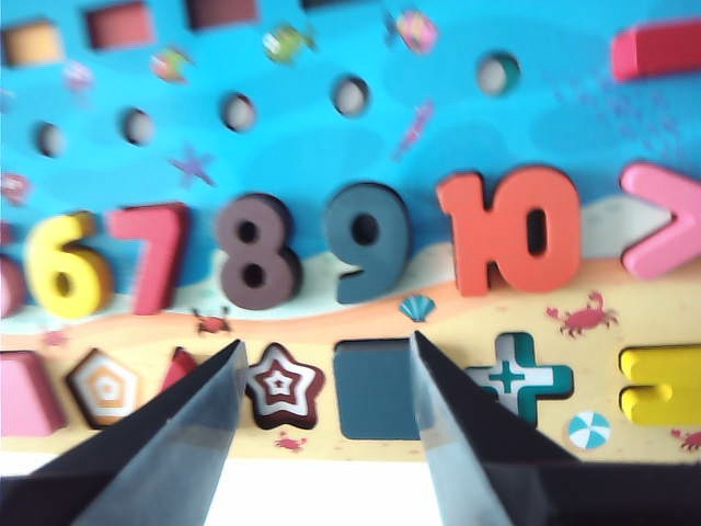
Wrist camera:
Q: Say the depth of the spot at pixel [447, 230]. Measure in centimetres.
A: Around 16.3 cm.
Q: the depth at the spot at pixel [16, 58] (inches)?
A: 7.1 in.
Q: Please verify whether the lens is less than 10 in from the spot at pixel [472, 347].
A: yes
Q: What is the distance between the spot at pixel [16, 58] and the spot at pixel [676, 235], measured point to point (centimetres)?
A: It comes to 22.8 cm.
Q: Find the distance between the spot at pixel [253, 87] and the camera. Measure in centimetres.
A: 16.6 cm.
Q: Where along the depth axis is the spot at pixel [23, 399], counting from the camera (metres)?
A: It's roughly 0.200 m from the lens.
